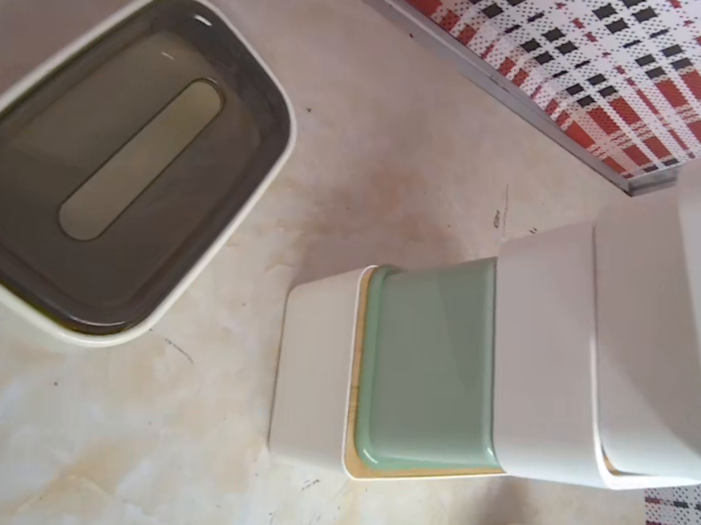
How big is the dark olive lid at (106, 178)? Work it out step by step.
Physical size ≈ 18.7 cm
Opposite edges: (1, 284), (243, 42)
Size in the image = √((243 - 1)² + (284 - 42)²) = 342 px
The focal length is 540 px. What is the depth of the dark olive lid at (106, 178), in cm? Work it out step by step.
Distance from the camera = focal length · physical size / size in the image = 540 · 18.7 / 342 = 29.5 cm
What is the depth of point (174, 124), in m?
0.317
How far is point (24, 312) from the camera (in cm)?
25.0
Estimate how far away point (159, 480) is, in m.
0.343
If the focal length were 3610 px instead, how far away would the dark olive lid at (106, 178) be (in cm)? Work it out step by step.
Distance from the camera = focal length · physical size / size in the image = 3610 · 18.7 / 342 = 197.4 cm
